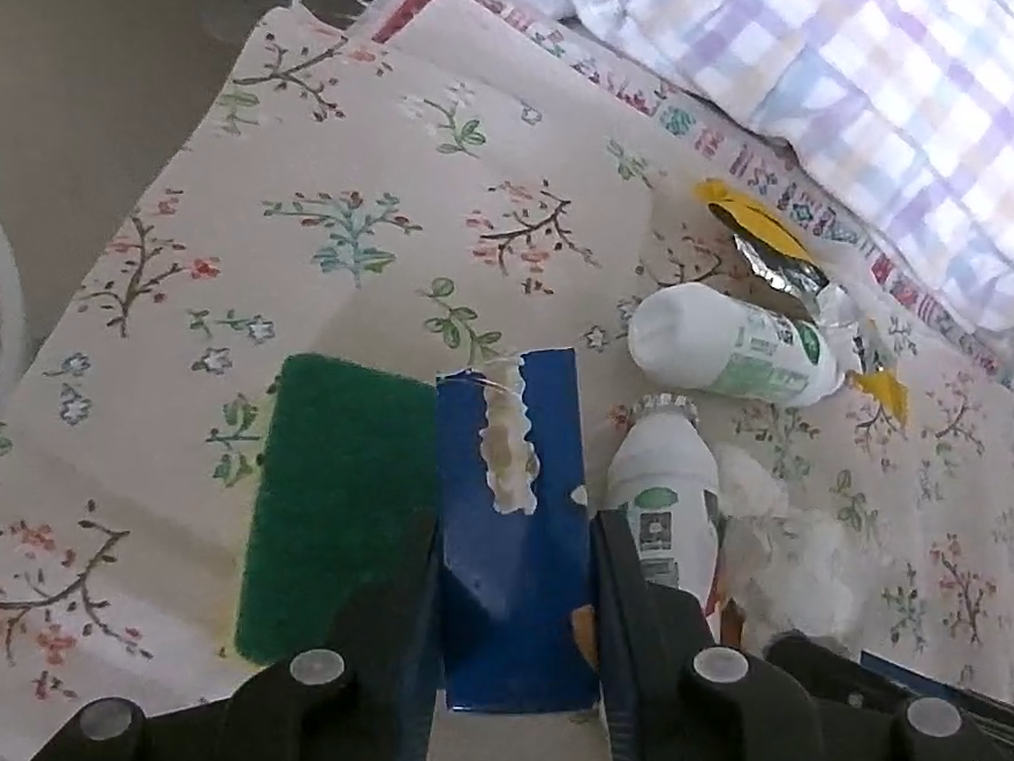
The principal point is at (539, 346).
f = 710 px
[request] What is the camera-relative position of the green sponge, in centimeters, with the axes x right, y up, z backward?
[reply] (-4.5, -2.7, -17.9)
